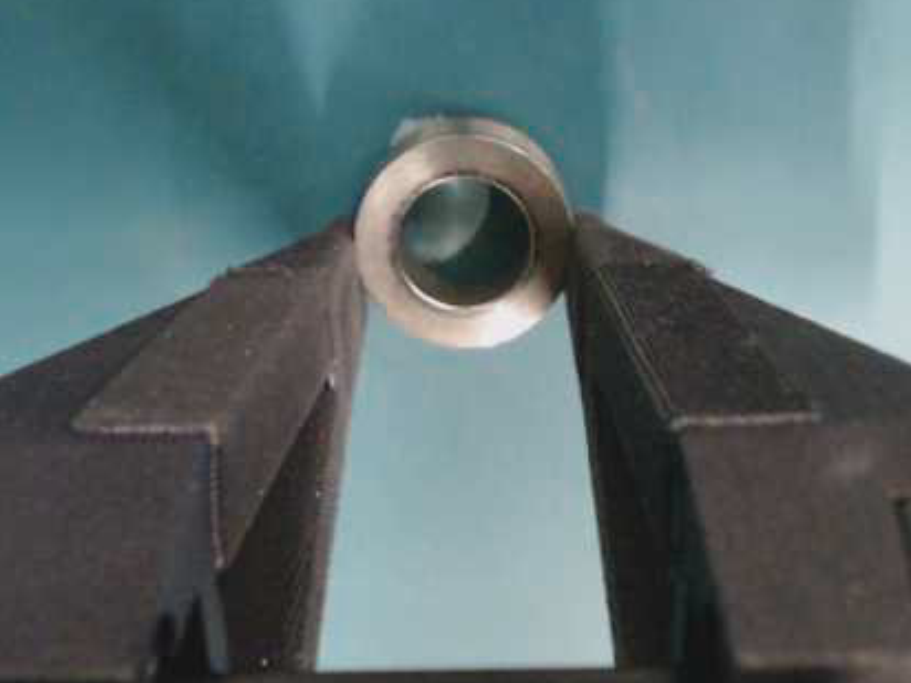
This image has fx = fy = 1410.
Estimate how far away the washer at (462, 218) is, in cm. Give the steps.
Real span ≈ 2.2 cm
Edges: (449, 344), (474, 118)
Span in the image = √((474 - 449)² + (344 - 118)²) = 227 px
Distance = focal length × real span / span in the image = 1410 × 2.2 / 227 = 13.7 cm
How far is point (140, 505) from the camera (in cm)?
6.3
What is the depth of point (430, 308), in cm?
13.4
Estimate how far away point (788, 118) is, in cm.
14.0
